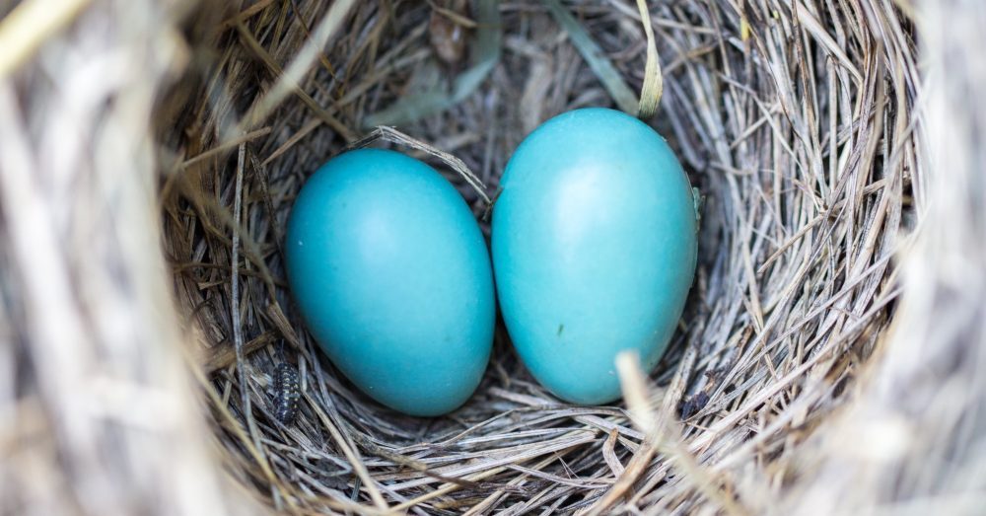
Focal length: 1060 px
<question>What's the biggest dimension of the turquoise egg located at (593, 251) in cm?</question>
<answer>2.8 centimetres</answer>
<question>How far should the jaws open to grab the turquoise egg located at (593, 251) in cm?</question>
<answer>1.9 centimetres</answer>
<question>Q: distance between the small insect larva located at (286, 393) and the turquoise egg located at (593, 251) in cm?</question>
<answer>3.3 centimetres</answer>
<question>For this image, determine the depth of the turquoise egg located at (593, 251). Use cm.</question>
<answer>9.8 centimetres</answer>
